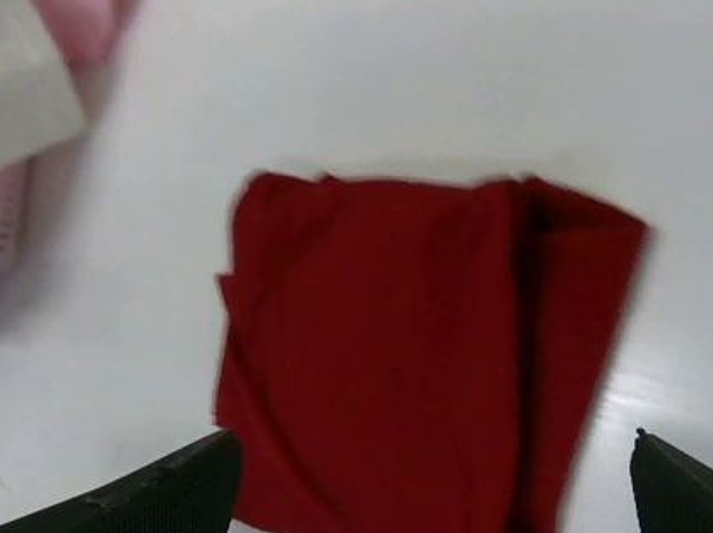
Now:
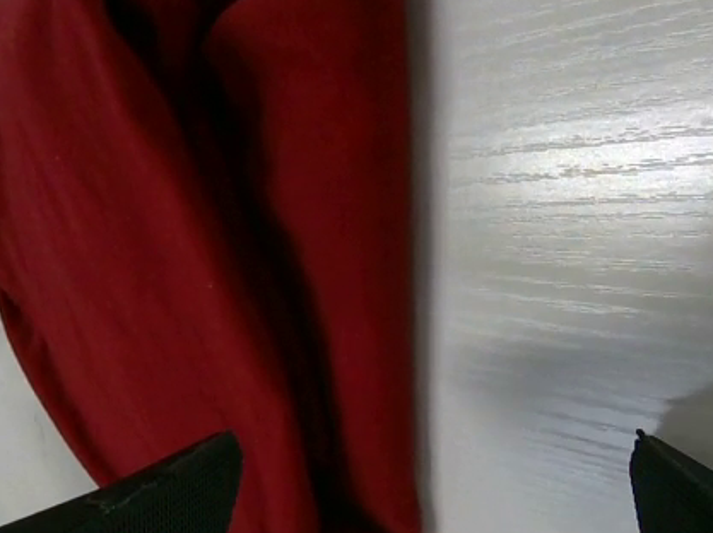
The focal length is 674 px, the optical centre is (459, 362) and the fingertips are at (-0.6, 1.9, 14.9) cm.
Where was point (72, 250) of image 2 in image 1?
[379, 320]
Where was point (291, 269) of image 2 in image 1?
[533, 363]
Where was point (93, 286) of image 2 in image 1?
[382, 344]
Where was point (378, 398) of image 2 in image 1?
[562, 444]
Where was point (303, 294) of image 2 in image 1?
[535, 379]
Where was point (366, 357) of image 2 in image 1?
[564, 419]
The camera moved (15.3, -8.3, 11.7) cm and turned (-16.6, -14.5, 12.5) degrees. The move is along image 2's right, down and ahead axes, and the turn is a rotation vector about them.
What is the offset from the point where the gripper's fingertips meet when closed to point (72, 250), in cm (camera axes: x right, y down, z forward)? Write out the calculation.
Match in image 1: (379, 320)
Lens distortion: small
Without the rotation = (379, 320) rotated by (16.6, 14.5, -12.5) degrees = (521, 116)
Disparity in x = 521 - 72 = 449 px
Pixels from centre = 521 - 459 = 62 px
Depth = (focal length · move right - pixels from centre · move ahead) / disparity = (674 · 15.3 - 62 · 11.7) / 449 = (10312.2 - 725.4) / 449 = 9586.8 / 449 = 21.4 cm
Right of the camera ≈ -12.5 cm
Down from the camera ≈ -3.6 cm
From the fingertips = (right, down, depth) - fingertips = (-12.5, -3.6, 21.4) - (-0.6, 1.9, 14.9) = (-11.9, -5.5, 6.5) cm
Between the fingers? no
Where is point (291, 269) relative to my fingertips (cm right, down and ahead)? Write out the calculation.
Match in image 1: (533, 363)
Lens distortion: small
Without the rotation = (533, 363) rotated by (16.6, 14.5, -12.5) degrees = (698, 118)
Disparity in x = 698 - 291 = 407 px
Pixels from centre = 698 - 459 = 239 px
Depth = (focal length · move right - pixels from centre · move ahead) / disparity = (674 · 15.3 - 239 · 11.7) / 407 = (10312.2 - 2796.3) / 407 = 7515.9 / 407 = 18.5 cm
Right of the camera = (x - centre x) · depth / focal length = (291 - 459) · 18.5 / 674 = -4.6 cm
Down from the camera = (y - centre y) · depth / focal length = (269 - 362) · 18.5 / 674 = -2.6 cm
From the fingertips = (right, down, depth) - fingertips = (-4.6, -2.6, 18.5) - (-0.6, 1.9, 14.9) = (-4.0, -4.5, 3.6) cm
Between the fingers? no
